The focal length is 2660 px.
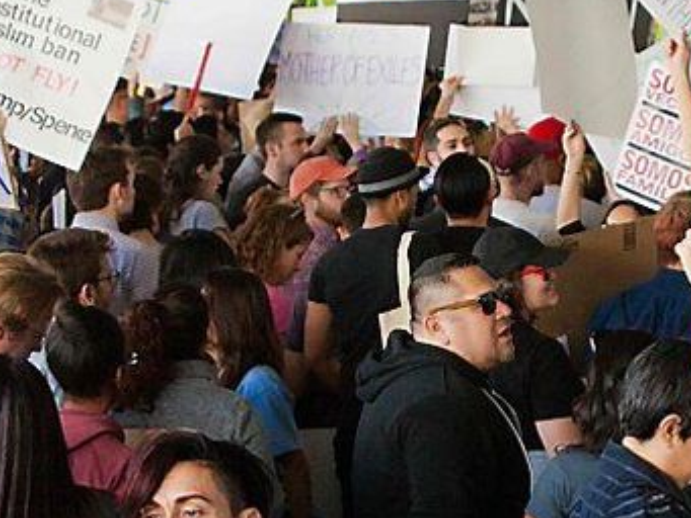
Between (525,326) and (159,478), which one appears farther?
(525,326)

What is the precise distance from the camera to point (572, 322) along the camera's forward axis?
30.1 ft

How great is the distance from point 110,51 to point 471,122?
5.98m

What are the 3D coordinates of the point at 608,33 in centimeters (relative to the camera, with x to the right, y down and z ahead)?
(121, -104, 1223)

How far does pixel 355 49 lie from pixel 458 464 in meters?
8.79

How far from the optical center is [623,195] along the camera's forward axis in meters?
11.1

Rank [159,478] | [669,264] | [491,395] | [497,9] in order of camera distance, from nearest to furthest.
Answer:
1. [159,478]
2. [491,395]
3. [669,264]
4. [497,9]

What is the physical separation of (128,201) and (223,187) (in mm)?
4604

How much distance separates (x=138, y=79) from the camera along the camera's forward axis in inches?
1064

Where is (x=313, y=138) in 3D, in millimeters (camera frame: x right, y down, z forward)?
(-180, -670, 14793)

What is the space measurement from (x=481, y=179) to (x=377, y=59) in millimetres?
5399

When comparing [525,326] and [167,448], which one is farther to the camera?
[525,326]

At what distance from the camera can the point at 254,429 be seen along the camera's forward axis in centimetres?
734

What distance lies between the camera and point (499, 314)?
22.4 ft

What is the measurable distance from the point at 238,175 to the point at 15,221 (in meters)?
4.76

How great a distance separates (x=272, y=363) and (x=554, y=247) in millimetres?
1620

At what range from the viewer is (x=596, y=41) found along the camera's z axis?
40.0 ft

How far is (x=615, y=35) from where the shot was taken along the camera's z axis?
40.2ft

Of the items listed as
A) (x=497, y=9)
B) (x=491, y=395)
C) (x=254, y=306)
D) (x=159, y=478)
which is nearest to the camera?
(x=159, y=478)

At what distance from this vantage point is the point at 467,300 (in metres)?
6.82

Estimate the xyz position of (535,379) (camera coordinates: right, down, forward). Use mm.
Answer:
(575, 364, 8023)

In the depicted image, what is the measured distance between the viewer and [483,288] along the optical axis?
269 inches

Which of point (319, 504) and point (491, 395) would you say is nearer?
point (491, 395)
